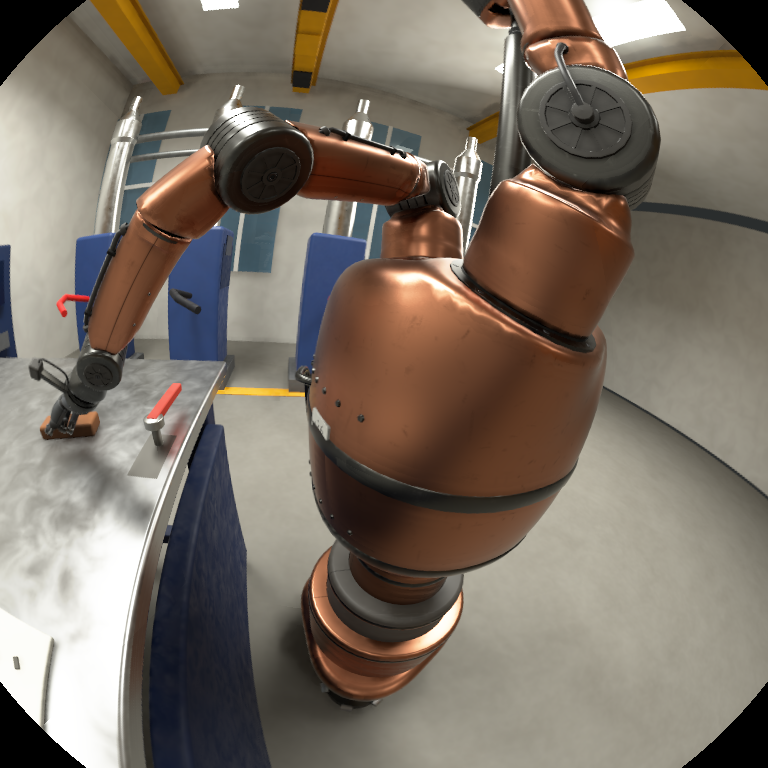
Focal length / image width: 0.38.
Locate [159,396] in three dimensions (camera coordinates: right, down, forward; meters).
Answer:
(-0.485, 0.027, 0.503)

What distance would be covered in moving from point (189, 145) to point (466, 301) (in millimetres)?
4789

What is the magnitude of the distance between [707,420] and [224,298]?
753.3cm

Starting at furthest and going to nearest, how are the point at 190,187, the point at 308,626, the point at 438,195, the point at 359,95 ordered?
the point at 359,95
the point at 308,626
the point at 438,195
the point at 190,187

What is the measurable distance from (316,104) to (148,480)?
479.8 centimetres

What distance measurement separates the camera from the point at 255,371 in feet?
9.626

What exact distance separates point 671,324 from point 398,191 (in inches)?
260.46

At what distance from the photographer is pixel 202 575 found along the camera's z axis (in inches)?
12.95

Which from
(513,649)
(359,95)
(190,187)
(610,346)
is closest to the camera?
(190,187)

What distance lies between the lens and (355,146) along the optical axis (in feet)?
0.801

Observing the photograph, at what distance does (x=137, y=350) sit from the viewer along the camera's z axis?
2869 mm

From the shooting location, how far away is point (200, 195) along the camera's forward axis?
0.588 ft

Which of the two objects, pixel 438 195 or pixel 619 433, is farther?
pixel 619 433

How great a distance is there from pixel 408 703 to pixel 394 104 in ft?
19.110

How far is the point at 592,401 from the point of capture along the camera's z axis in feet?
0.807

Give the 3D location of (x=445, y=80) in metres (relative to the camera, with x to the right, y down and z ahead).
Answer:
(0.828, -4.089, 2.353)

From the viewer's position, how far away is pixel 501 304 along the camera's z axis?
0.638 ft

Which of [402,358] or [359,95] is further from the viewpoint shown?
[359,95]

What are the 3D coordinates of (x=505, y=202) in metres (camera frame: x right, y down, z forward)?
(0.087, -0.130, 0.170)

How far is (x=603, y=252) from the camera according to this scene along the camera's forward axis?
0.143 metres

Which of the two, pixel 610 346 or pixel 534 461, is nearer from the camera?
pixel 534 461

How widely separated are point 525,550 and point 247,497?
152.4 centimetres

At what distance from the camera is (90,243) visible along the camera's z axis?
145.7cm
